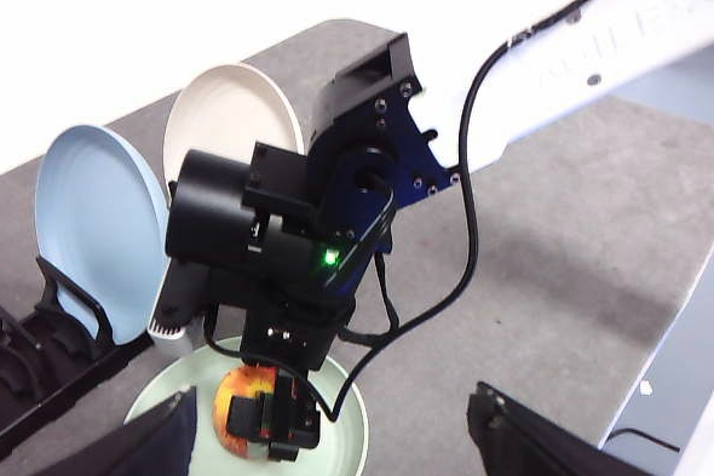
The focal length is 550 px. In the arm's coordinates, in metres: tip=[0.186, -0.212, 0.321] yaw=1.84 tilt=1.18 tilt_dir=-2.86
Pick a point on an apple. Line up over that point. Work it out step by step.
Apple: pixel (224, 396)
Going straight down, the gripper lands: below the image
Error right in the image ≈ -0.099 m
Error up in the image ≈ 0.190 m
Image right, in the arm's axes = (cos(yaw), sin(yaw)) = (cos(1.84), sin(1.84)) = (-0.266, 0.964)
Image up, in the arm's axes = (-sin(yaw), cos(yaw)) = (-0.964, -0.266)
Move = error right × image right + error up × image up = -0.099 × (-0.266, 0.964) + 0.190 × (-0.964, -0.266) = (-0.157, -0.146) m
Goal = tip + move = (0.186, -0.212) + (-0.157, -0.146) = (0.029, -0.358) m
Distance to move = √((-0.157)² + (-0.146)²) = 0.214 m
Lined up already (within 0.02 m)? 0.214 ≥ 0.02, so no
